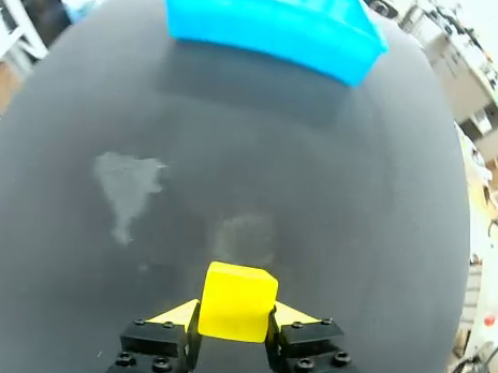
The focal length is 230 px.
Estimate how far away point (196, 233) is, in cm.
15.6
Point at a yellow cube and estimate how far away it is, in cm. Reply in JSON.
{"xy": [239, 294], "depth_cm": 9.6}
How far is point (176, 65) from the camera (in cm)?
18.5
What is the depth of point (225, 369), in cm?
13.8
